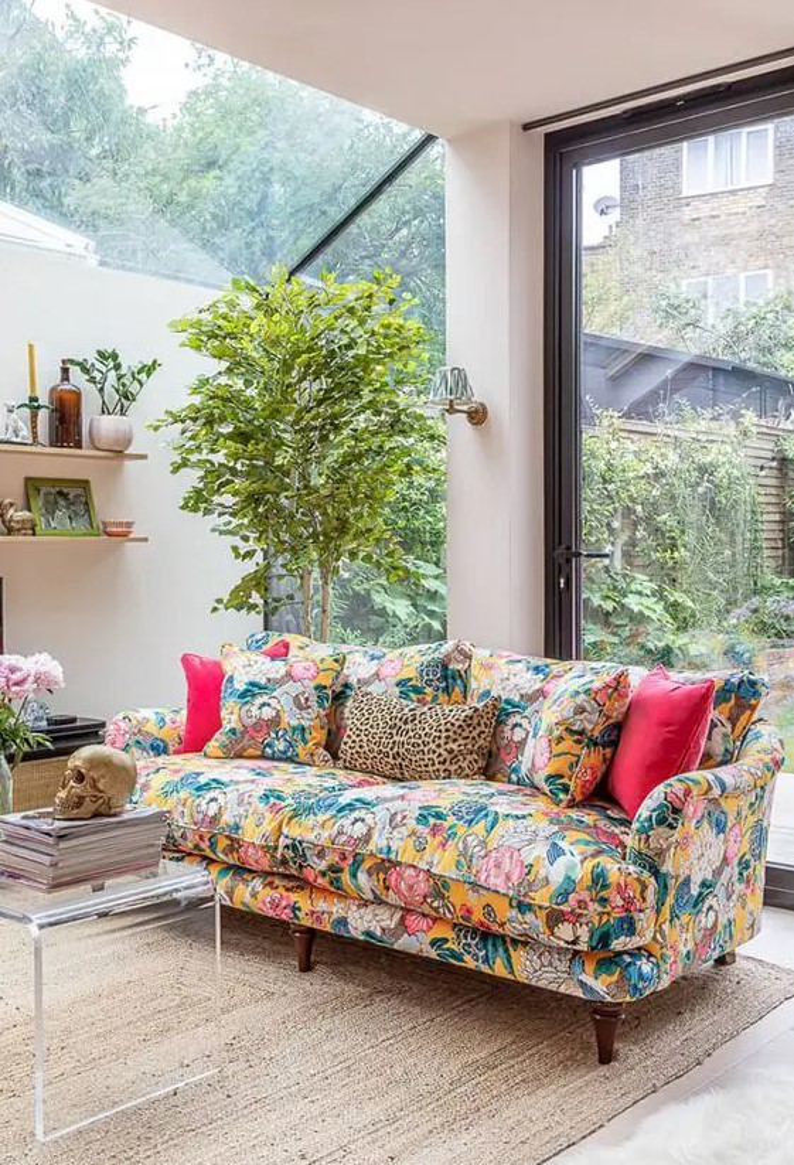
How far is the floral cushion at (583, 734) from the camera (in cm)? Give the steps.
Edges: (594, 664), (553, 801)
True span ≈ 38.9 cm
Span in pixels = sqrt((594 - 553)^2 + (801 - 664)^2) = 143 px
Focal length ≈ 1250 px
Depth = focal length * true span / span in pixels = 1250 * 38.9 / 143 = 340.0 cm
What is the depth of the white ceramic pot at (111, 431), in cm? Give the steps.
Edges: (88, 434), (133, 434)
True span ≈ 19.4 cm
Span in pixels = 133 - 88 = 45 px
Depth = focal length * true span / span in pixels = 1250 * 19.4 / 45 = 538.9 cm
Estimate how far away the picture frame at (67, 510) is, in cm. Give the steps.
Edges: (26, 507), (94, 507)
True span ≈ 28.7 cm
Span in pixels = 94 - 26 = 68 px
Depth = focal length * true span / span in pixels = 1250 * 28.7 / 68 = 527.6 cm
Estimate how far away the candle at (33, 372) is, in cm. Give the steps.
Edges: (31, 342), (33, 397)
True span ≈ 22.4 cm
Span in pixels = sqrt((33 - 31)^2 + (397 - 342)^2) = 55 px
Depth = focal length * true span / span in pixels = 1250 * 22.4 / 55 = 509.1 cm
